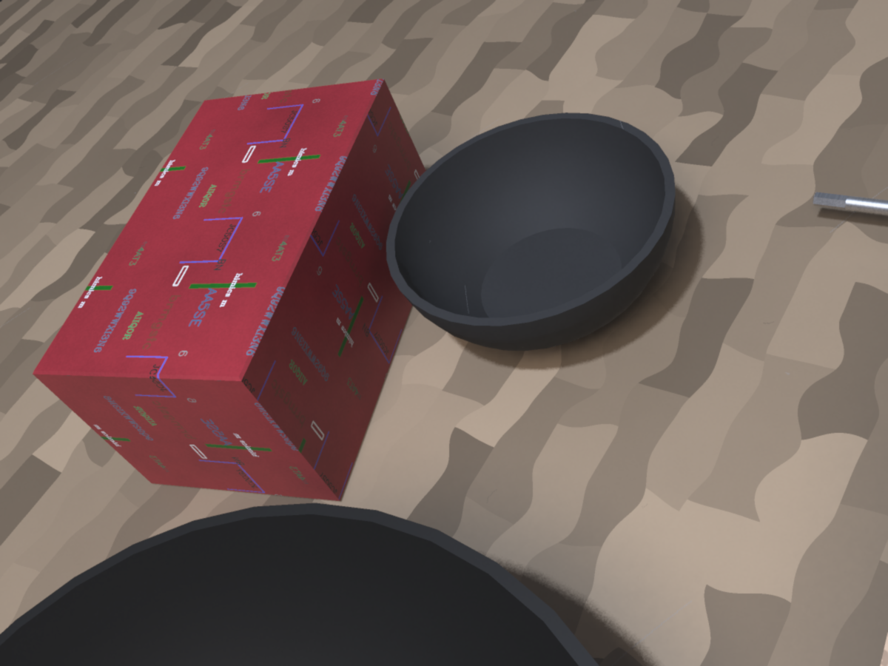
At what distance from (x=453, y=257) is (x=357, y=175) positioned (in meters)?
0.05

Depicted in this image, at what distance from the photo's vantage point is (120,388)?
273 millimetres

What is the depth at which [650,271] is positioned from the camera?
277 mm

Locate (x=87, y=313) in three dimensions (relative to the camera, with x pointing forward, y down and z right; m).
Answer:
(0.291, -0.006, -0.111)

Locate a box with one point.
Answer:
(249, 297)

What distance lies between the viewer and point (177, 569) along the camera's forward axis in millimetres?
234

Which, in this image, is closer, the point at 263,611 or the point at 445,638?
the point at 445,638

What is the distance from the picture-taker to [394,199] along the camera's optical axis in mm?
329

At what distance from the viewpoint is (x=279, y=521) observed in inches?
8.83

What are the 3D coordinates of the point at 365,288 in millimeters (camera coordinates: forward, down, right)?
(310, -15, -26)

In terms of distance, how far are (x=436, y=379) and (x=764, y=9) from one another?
21.1cm

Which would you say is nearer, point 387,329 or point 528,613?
point 528,613

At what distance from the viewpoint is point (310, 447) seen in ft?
0.92

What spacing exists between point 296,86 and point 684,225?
0.23m

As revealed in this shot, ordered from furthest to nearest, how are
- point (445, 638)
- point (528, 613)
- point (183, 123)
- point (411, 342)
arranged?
point (183, 123) > point (411, 342) > point (445, 638) > point (528, 613)

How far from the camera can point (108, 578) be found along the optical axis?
0.23 metres

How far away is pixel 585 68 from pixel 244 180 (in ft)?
0.55

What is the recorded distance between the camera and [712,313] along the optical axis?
11.64 inches
